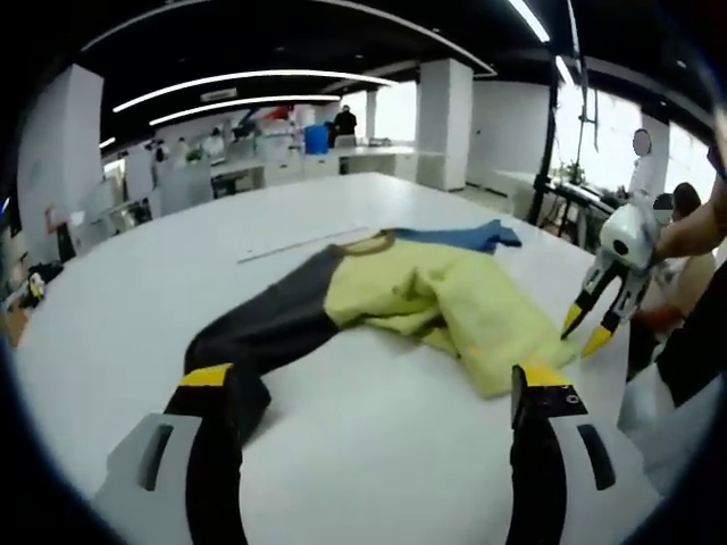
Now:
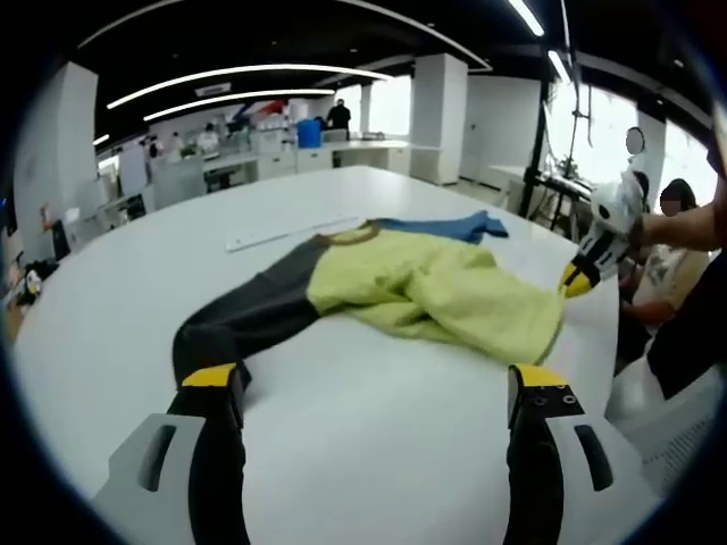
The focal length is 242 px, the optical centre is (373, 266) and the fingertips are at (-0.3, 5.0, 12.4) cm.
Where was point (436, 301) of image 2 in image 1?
[453, 312]
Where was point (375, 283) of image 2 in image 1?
[392, 294]
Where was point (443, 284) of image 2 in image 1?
[459, 295]
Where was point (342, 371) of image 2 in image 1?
[362, 388]
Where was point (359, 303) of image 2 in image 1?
[377, 315]
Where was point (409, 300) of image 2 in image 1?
[426, 311]
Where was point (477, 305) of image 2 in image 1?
[493, 317]
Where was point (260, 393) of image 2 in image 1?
[280, 411]
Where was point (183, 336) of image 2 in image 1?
[195, 351]
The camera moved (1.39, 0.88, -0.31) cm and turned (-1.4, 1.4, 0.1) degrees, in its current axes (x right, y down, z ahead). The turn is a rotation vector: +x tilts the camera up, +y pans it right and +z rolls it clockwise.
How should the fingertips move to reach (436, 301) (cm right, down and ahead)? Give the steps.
Match in image 1: (453, 312)
Lens distortion: too large to triangulate
Depth by eye: about 25.5 cm
Right of the camera: about 6.9 cm
Down from the camera: about 3.8 cm
From the fingertips = (right, down, depth) - fingertips = (6.9, 3.8, 25.5) - (-0.3, 5.0, 12.4) = (7.2, -1.2, 13.1) cm
If I closed now, would that point be between the fingertips? no
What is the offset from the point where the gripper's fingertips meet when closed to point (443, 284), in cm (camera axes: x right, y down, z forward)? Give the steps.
Match in image 1: (459, 295)
Lens distortion: too large to triangulate
Depth by eye: about 28.4 cm
Right of the camera: about 8.5 cm
Down from the camera: about 2.2 cm
From the fingertips = (right, down, depth) - fingertips = (8.5, 2.2, 28.4) - (-0.3, 5.0, 12.4) = (8.8, -2.8, 16.0) cm
If I closed now, would that point be between the fingertips? no
